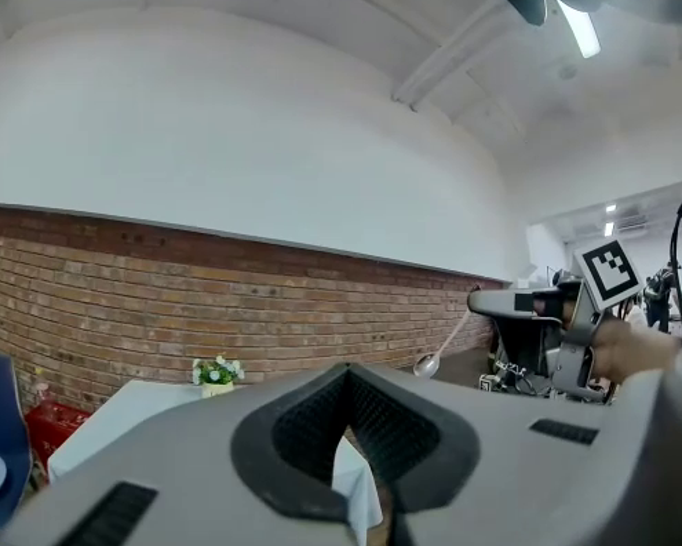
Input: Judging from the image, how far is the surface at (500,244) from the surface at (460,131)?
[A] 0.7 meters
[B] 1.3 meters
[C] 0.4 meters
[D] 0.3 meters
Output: B
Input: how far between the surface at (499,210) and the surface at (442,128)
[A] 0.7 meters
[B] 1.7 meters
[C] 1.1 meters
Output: C
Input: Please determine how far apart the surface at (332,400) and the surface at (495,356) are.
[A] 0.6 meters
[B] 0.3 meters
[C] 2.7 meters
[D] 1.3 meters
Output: D
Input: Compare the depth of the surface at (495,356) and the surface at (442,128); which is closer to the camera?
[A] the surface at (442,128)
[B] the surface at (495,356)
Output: B
